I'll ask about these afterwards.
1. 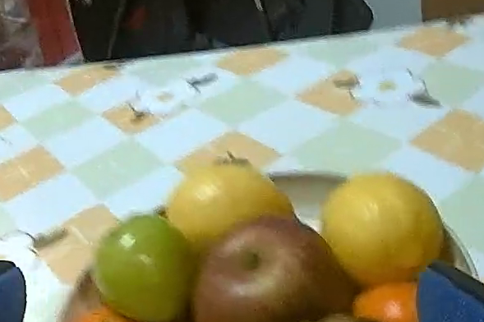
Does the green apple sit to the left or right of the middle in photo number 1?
Left.
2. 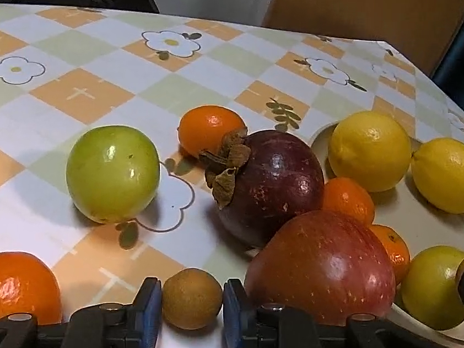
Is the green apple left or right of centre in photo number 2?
Left.
